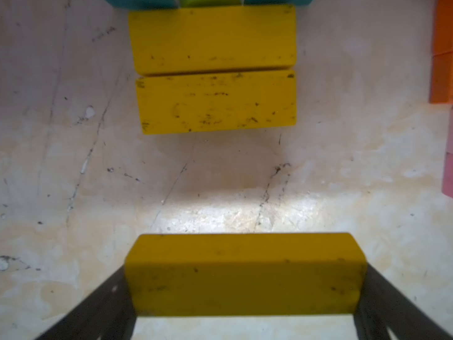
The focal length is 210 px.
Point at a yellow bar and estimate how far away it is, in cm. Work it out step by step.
Position in the image: (223, 38)
Edges: (131, 43), (295, 35)
Size in the image = sqrt((295 - 131)**2 + (43 - 35)**2) = 164 px
Physical size ~ 8.8 cm
Depth = focal length * physical size / size in the image = 210 * 8.8 / 164 = 11.3 cm
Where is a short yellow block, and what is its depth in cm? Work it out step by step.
Position in the image: (194, 102)
Edges: (139, 106), (295, 97)
Size in the image = sqrt((295 - 139)**2 + (106 - 97)**2) = 156 px
Physical size ~ 8.8 cm
Depth = focal length * physical size / size in the image = 210 * 8.8 / 156 = 11.8 cm
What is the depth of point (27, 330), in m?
0.152
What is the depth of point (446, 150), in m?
0.146
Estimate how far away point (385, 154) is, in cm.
14.5
